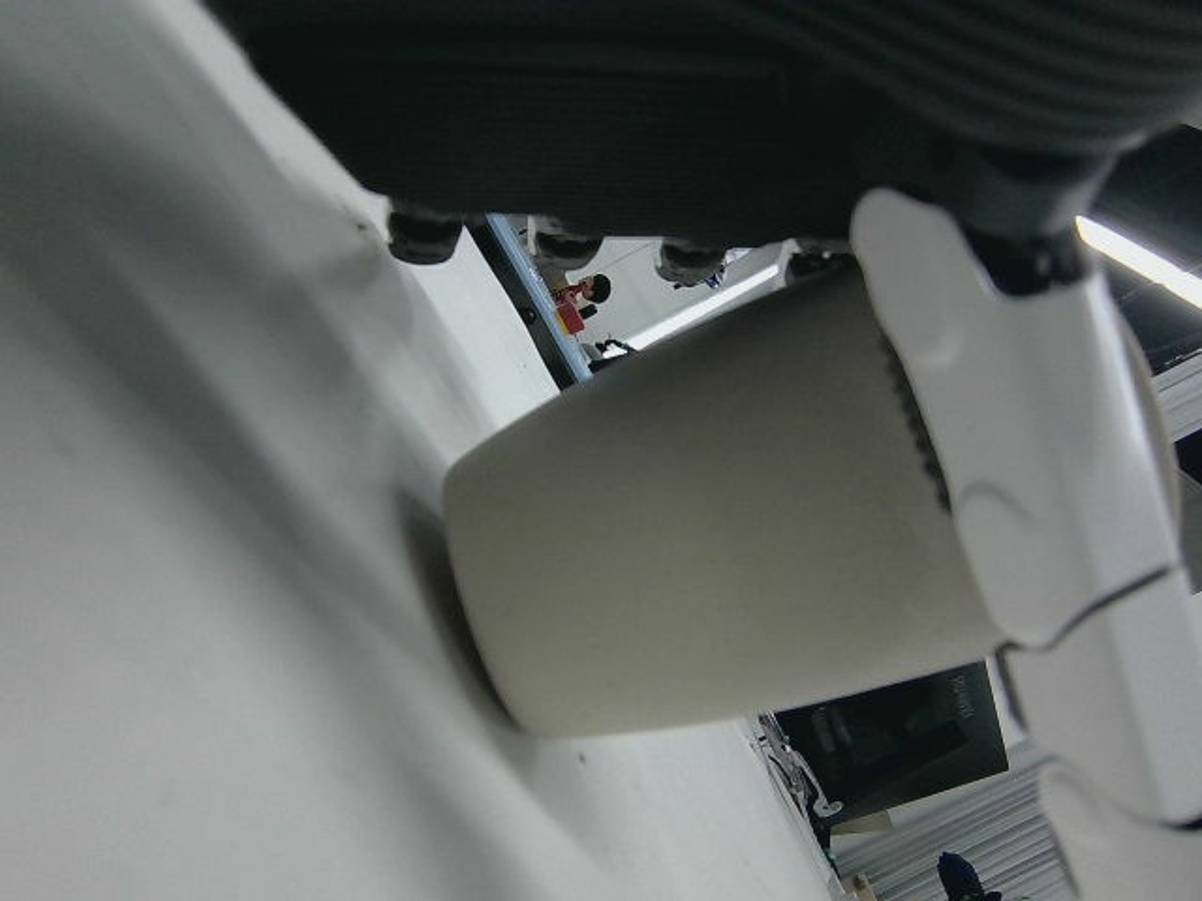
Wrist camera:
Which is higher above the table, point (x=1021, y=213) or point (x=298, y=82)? Point (x=1021, y=213).
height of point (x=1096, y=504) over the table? 7.9 cm.
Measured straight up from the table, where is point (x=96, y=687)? 0.0 cm.
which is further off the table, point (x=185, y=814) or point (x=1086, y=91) Point (x=1086, y=91).
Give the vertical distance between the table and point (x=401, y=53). 4.2 cm.
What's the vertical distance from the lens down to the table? 4.7 cm.
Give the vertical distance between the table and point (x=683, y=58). 6.5 cm.
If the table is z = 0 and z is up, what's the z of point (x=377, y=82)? 3.8 cm.
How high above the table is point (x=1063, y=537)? 7.5 cm.
